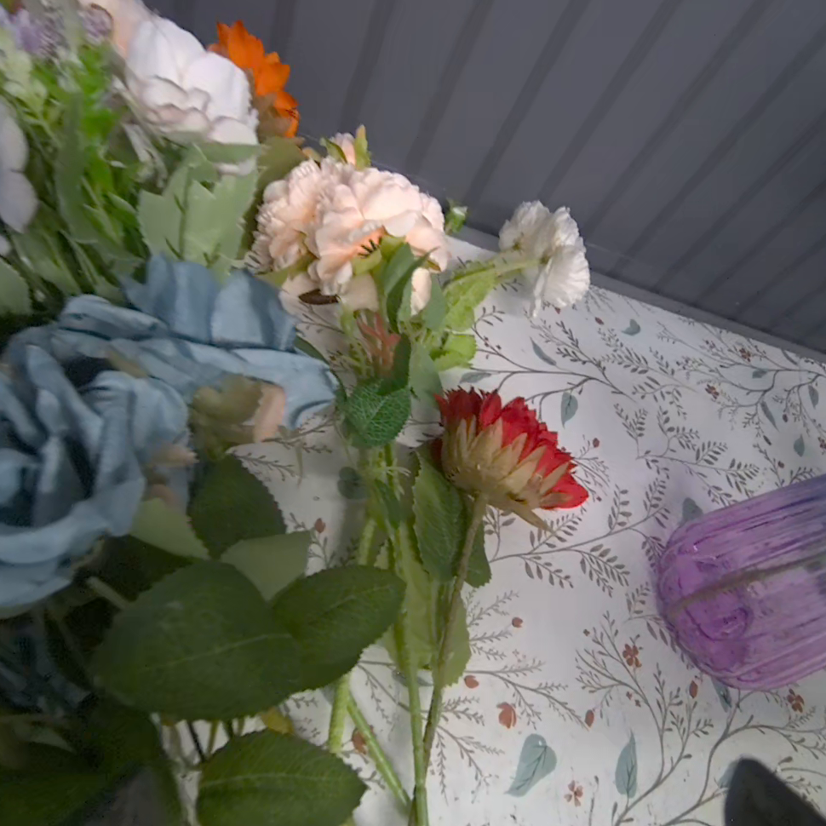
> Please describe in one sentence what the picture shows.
The picture shows an assortment of blue, peach, white, orange and red flowers with green leaves on a patterned white surface, with a translucent purple ridged vessel to the right and a dark grey grooved panel behind.
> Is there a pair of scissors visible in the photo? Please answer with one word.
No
> Let's figure out how wide the red spiky-petalled bloom at pixel (x=505, y=461) is. A rough figure will do.
Roughly 5 cm
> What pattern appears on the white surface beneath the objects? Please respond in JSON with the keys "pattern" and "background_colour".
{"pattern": "botanical print of branching stems and leaves", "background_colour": "white"}
